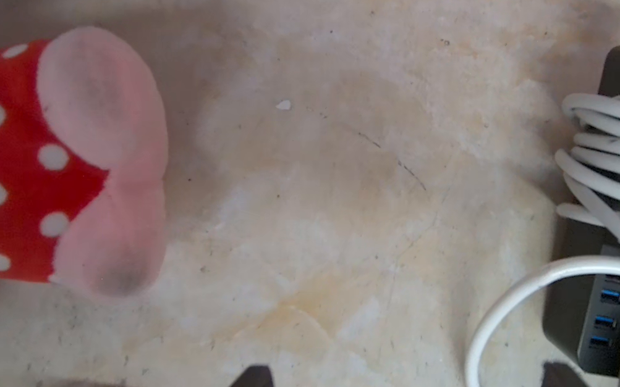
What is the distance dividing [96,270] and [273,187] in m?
0.082

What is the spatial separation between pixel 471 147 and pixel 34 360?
223 millimetres

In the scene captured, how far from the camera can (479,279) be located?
21.9 cm

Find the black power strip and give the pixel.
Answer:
[572, 318]

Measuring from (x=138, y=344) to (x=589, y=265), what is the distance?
20.7cm

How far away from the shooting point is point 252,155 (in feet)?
0.734

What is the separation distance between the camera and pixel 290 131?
0.225 meters

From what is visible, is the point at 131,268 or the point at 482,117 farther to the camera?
the point at 482,117

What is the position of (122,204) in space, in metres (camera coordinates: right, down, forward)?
(-0.066, 0.003, 0.173)

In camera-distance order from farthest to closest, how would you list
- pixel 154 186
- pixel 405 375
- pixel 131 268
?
1. pixel 405 375
2. pixel 154 186
3. pixel 131 268

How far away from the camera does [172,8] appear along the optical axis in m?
0.230

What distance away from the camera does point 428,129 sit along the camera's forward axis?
22.6 centimetres

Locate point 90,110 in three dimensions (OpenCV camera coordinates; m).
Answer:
(-0.071, -0.027, 0.158)

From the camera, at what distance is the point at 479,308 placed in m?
0.217

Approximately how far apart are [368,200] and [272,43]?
0.095m

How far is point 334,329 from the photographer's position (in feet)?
0.709

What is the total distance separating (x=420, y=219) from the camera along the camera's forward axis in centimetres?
22.1

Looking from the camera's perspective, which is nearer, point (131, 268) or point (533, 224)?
point (131, 268)
